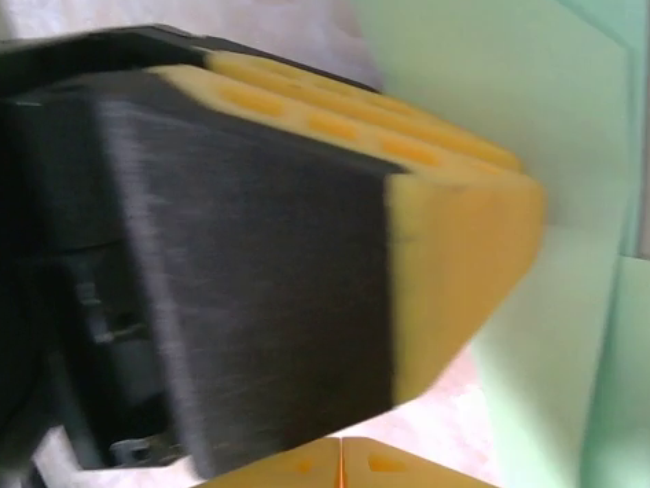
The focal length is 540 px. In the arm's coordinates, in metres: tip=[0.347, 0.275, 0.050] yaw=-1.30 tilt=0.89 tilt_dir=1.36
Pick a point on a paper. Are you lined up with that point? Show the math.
Paper: pixel (544, 101)
Spot straight below the gripper: (479, 402)
Offset right in the picture ~ 0.015 m
Offset up in the picture ~ 0.063 m
Picture right, in the arm's axes = (cos(yaw), sin(yaw)) = (cos(-1.30), sin(-1.30)) = (0.267, -0.964)
Picture up, in the arm's axes = (-sin(yaw), cos(yaw)) = (0.964, 0.267)
Move = offset right * picture right + offset up * picture up = 0.015 * (0.267, -0.964) + 0.063 * (0.964, 0.267) = (0.065, 0.002) m
New position = tip + move = (0.347, 0.275) + (0.065, 0.002) = (0.412, 0.277) m
Length of the move = sqrt(0.065**2 + 0.002**2) = 0.065 m
Lined up (within 0.02 m)? 0.065 >= 0.02, so no
